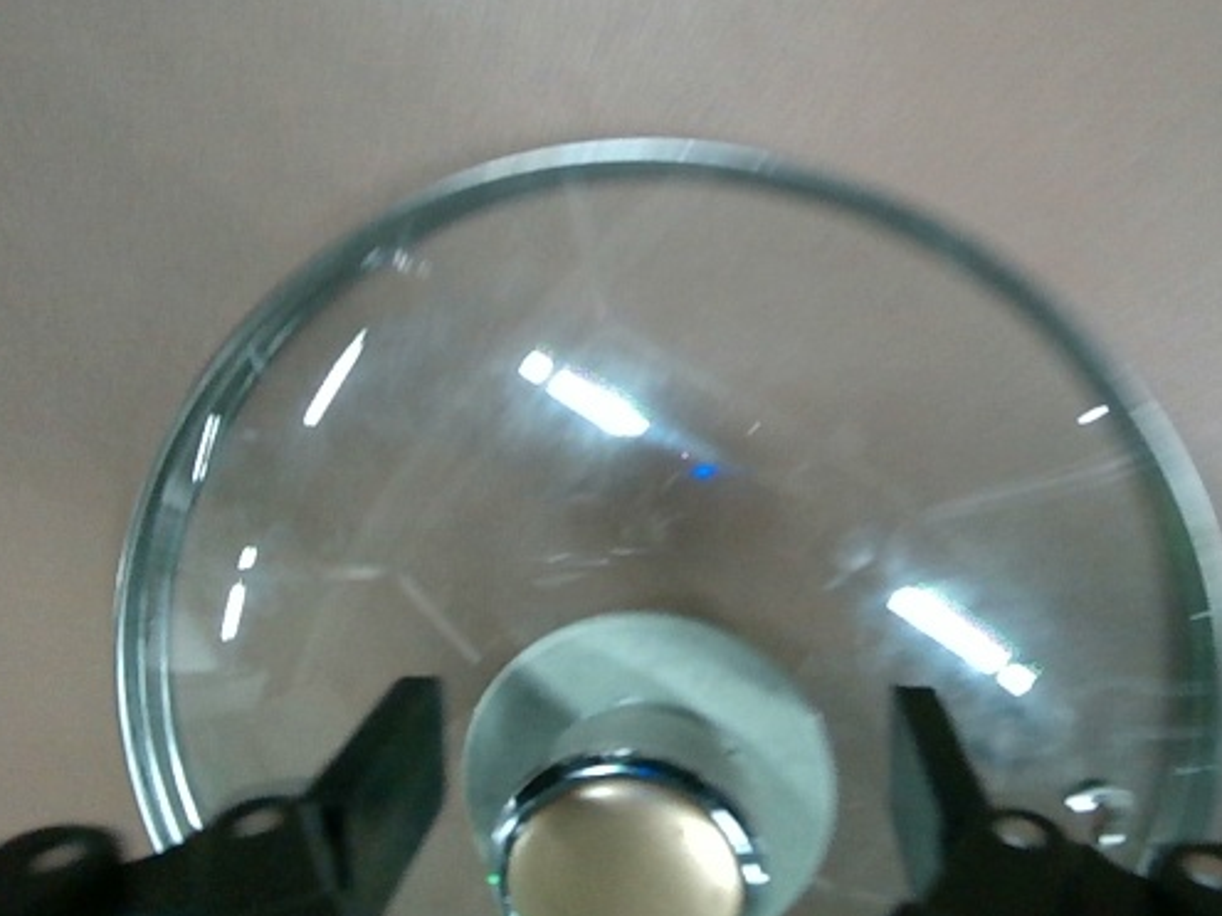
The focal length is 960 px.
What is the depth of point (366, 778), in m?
0.124
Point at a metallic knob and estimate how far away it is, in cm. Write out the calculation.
Position in the image: (623, 872)
Endpoints: (507, 874), (741, 874)
Size in the image = 741 - 507 = 234 px
Actual size ≈ 3.7 cm
Depth = focal length × actual size / size in the image = 960 × 3.7 / 234 = 15.2 cm
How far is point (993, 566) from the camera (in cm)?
20.7
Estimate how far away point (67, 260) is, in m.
0.205
